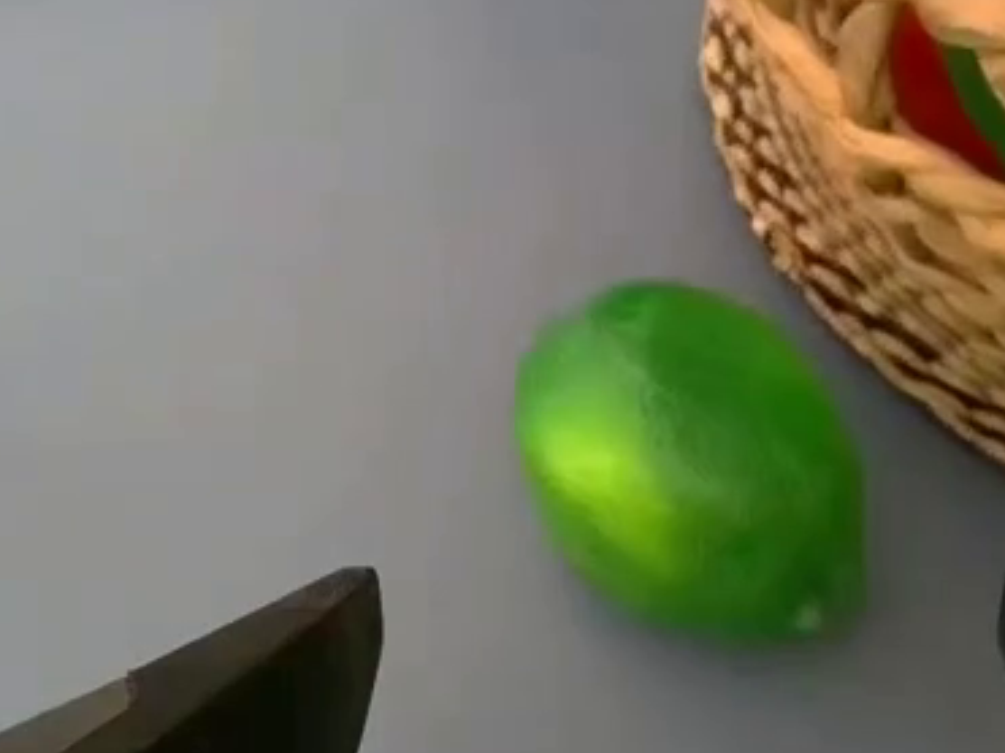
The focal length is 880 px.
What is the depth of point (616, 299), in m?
0.147
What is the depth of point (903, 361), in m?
0.167
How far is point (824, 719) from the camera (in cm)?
14.4
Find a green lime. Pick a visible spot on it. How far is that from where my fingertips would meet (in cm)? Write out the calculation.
Where the fingertips would meet: at (690, 622), depth ≈ 11.0 cm
Green lime: at (689, 461), depth ≈ 12.4 cm
Ahead = object depth - fingertip depth = 12.4 - 11.0 = 1.4 cm
Right of the fingertips ≈ 0.1 cm
Down from the fingertips ≈ -2.0 cm
Straight-line distance = √(ahead² + right² + down²) = √(1.4² + 0.1² + (-2.0)²) = 2.4 cm
